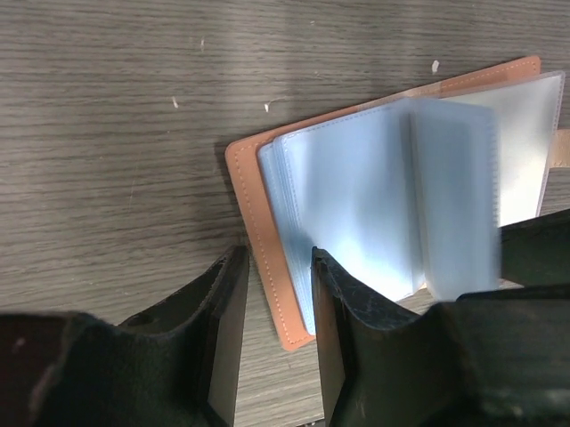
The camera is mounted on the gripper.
> How far is the surface at (333, 173) from where the picture was taken, in cm? Number only.
14.5
> How far from the camera would you say the surface at (108, 249) is, in cm? Number only.
13.4
> Order the surface at (300, 82) and the surface at (280, 382) by distance to the camera: which is closest?
surface at (300, 82)
> Estimate how far from the lens the surface at (243, 292) is. I need it in cm. Number only.
14.0
> depth from camera for the surface at (357, 57)
I need it in cm. Number only.
14.3
> How far does the camera sit from the surface at (224, 200), in cm? Number only.
14.3
